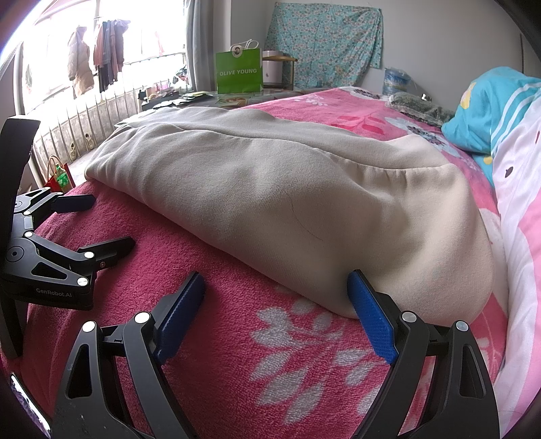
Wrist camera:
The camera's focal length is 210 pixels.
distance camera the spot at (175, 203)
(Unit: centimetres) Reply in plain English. The estimated depth of the spot at (175, 203) from the camera is 15.2 cm.
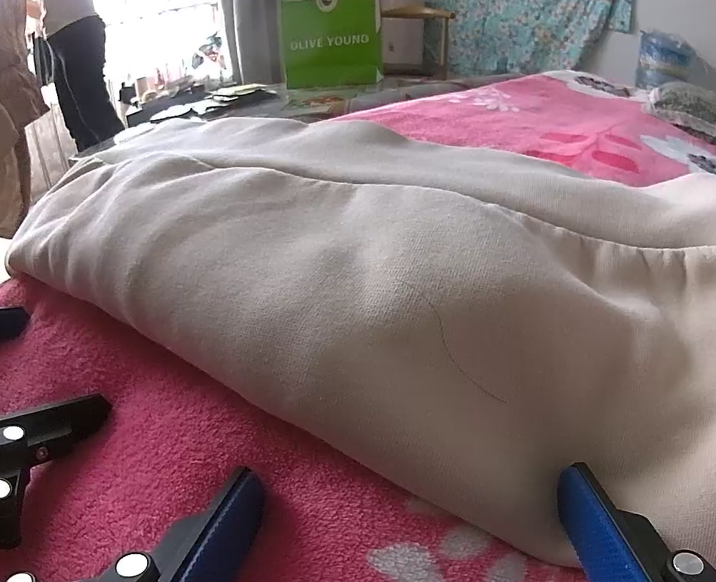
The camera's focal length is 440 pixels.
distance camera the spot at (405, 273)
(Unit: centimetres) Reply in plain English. The estimated depth of the spot at (405, 273) from the camera is 14.8 cm.
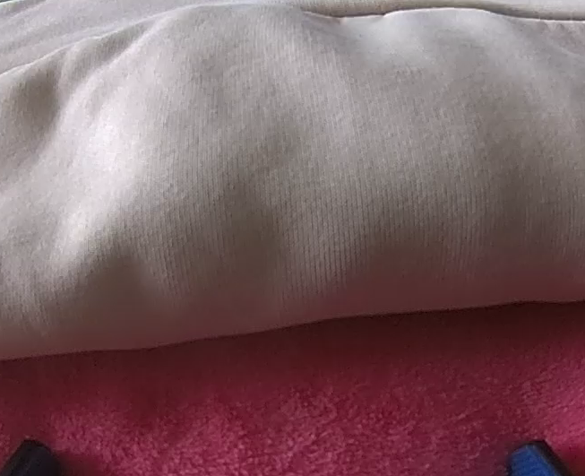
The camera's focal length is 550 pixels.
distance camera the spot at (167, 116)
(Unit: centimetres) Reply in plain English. The estimated depth of the spot at (167, 116) from the camera is 13.9 cm.
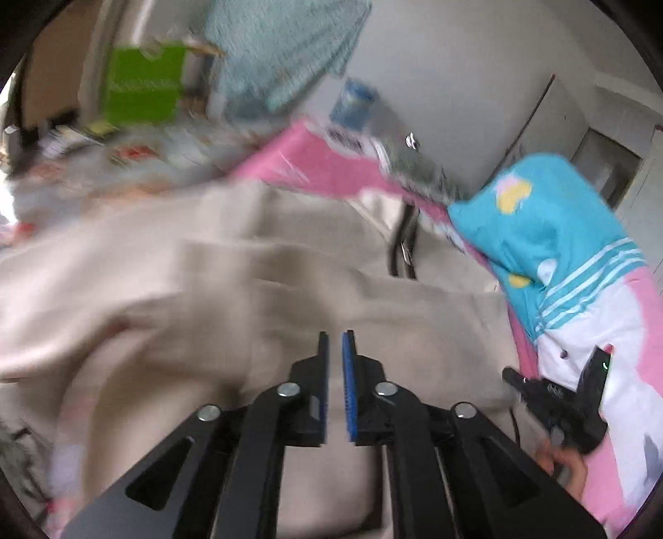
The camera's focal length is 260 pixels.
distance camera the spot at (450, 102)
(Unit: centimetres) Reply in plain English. The estimated depth of the spot at (450, 102) from the camera is 146.6 cm.
